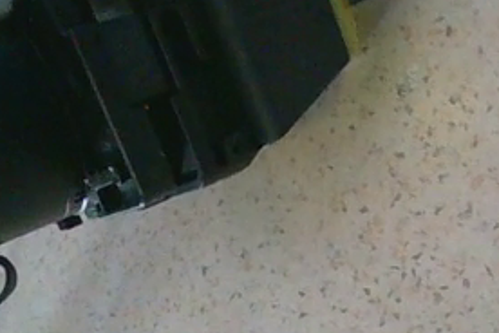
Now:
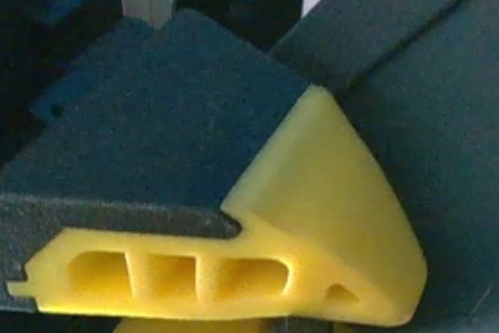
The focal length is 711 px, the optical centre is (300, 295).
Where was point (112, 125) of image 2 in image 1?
out of view
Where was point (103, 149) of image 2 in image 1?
out of view
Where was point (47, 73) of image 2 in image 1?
out of view
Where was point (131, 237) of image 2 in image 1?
out of view
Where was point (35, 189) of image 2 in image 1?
out of view
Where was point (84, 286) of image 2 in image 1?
out of view
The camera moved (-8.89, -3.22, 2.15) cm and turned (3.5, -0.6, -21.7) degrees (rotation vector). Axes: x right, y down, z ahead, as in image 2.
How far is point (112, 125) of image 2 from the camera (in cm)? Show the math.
Same point in image 1: out of view, so can't triangulate
Depth by eye ~ 10.9 cm
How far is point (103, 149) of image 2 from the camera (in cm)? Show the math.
Same point in image 1: out of view, so can't triangulate
Depth by eye ~ 10.5 cm
